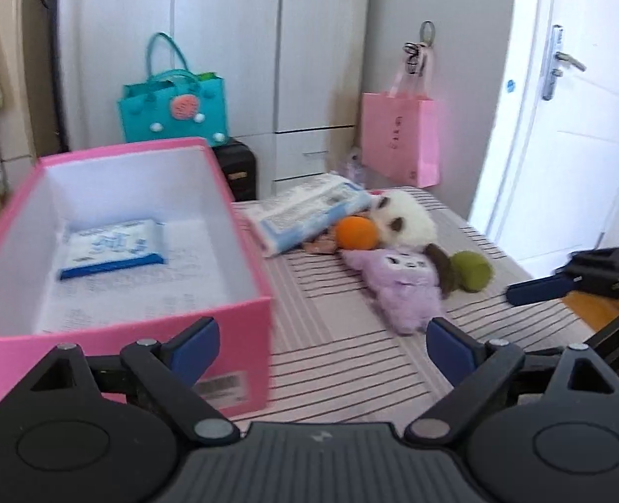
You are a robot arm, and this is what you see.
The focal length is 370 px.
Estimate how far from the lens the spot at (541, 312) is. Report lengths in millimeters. The spot at (541, 312) sits about 352 mm away.
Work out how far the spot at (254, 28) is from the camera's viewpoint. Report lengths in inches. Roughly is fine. Depth: 40 in.
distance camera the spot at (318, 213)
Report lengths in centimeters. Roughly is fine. 42 cm.
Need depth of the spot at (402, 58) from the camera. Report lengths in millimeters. Roughly 1075 mm from the viewpoint.
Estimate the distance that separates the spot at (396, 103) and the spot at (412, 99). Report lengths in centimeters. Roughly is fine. 9 cm
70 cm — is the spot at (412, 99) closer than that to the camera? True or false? false
